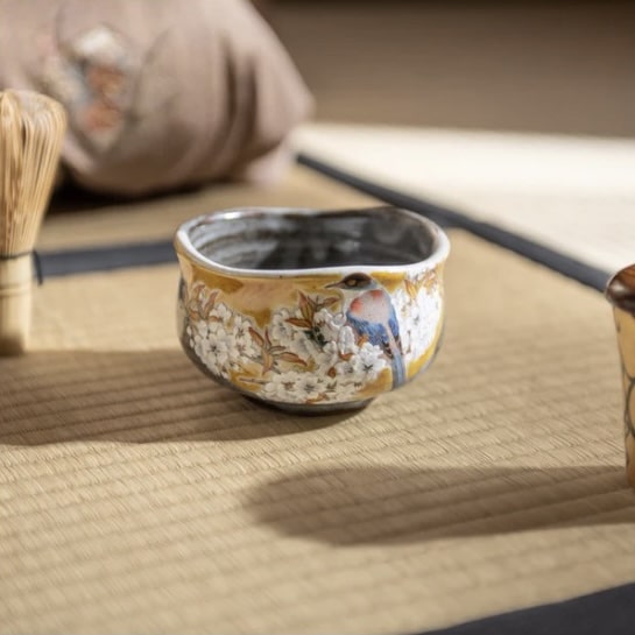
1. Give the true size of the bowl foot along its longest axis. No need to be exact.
53 mm
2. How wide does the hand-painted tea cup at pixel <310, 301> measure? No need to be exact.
115 mm
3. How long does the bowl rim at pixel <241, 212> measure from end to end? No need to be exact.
123 mm
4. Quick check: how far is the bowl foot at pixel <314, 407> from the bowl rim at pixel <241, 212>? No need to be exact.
116 mm
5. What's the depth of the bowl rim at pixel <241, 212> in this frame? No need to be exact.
820 mm
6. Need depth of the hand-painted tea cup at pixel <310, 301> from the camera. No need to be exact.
728 mm
